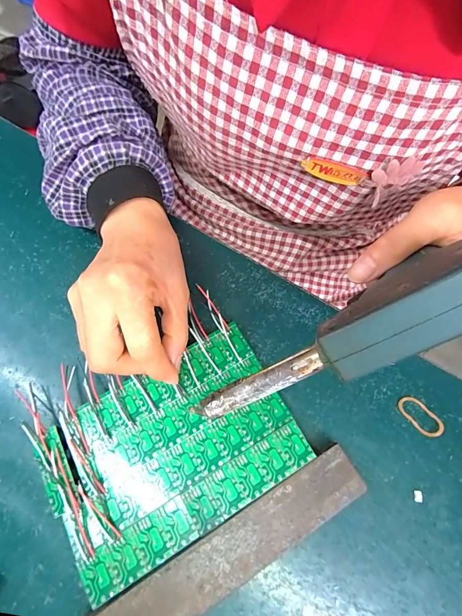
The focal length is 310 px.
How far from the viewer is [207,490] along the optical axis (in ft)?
0.685

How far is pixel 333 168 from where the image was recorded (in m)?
0.202

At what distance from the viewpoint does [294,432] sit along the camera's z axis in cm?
22.1

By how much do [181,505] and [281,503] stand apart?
2.66 inches

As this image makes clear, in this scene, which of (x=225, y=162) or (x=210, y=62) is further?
(x=225, y=162)

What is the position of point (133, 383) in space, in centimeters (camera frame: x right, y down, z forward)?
(-7.5, 5.8, 23.4)

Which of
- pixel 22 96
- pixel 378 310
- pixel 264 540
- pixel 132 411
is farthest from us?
pixel 22 96

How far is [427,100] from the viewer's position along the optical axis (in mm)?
162

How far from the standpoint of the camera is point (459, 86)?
0.157m

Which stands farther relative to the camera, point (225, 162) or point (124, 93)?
point (124, 93)

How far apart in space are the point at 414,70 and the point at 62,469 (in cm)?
31.7

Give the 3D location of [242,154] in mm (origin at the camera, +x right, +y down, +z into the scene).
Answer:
(8, -111, 223)

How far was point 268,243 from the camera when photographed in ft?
1.115

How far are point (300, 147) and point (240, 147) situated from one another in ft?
0.147

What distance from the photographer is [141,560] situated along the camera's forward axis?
0.639 feet

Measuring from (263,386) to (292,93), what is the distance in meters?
0.168

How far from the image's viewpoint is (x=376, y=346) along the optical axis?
13.8 centimetres

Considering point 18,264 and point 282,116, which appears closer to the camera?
point 282,116

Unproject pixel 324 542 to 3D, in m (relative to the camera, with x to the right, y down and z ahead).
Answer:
(0.065, 0.162, 0.209)

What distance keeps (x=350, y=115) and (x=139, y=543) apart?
0.957 ft

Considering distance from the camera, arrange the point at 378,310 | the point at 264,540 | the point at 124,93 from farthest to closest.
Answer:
the point at 124,93 > the point at 264,540 > the point at 378,310

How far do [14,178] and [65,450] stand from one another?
27.4cm

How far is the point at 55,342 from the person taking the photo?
10.18 inches
